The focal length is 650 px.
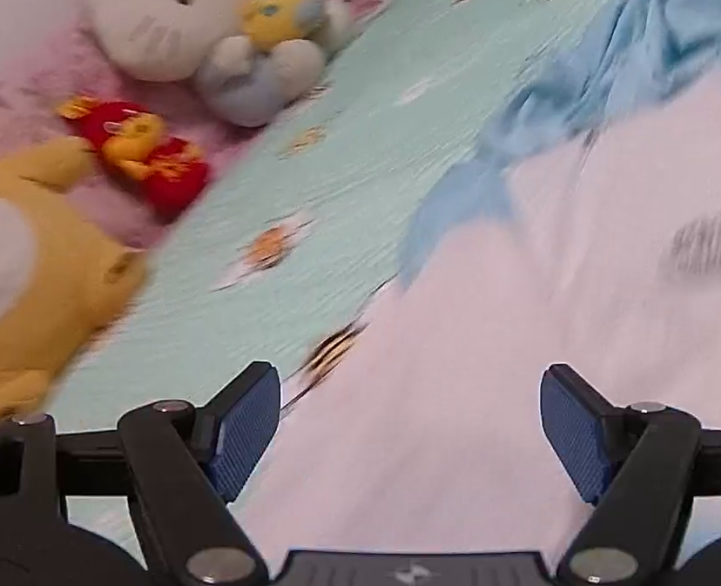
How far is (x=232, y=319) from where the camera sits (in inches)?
22.52

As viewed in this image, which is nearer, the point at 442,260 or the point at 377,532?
the point at 377,532

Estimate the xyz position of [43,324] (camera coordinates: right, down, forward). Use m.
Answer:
(-0.467, 0.055, 0.883)

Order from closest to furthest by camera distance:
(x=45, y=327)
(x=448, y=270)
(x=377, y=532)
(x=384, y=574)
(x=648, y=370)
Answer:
(x=384, y=574) < (x=648, y=370) < (x=377, y=532) < (x=448, y=270) < (x=45, y=327)

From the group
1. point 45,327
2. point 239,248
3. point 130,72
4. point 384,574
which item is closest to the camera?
point 384,574

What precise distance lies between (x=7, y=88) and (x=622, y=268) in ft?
4.393

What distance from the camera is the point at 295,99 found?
1293 mm

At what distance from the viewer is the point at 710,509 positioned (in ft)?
0.447

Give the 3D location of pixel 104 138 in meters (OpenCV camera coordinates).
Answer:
(-0.513, -0.295, 1.201)

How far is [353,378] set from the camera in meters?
0.332

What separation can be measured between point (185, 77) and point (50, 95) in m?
0.306

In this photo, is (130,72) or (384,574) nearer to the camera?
(384,574)

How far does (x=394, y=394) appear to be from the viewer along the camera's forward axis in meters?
0.291

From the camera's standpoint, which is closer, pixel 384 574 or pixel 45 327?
pixel 384 574

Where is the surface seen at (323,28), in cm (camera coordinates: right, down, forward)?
(-8.4, -54.8, 127.9)

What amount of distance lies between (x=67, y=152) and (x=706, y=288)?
1050mm

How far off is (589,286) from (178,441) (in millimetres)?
206

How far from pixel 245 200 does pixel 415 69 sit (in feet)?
0.963

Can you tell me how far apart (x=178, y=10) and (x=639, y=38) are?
1106 mm

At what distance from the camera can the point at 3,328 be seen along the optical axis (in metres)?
0.845

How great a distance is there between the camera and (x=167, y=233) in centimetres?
124.3

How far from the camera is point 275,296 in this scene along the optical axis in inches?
21.21

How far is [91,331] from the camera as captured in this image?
0.958 m
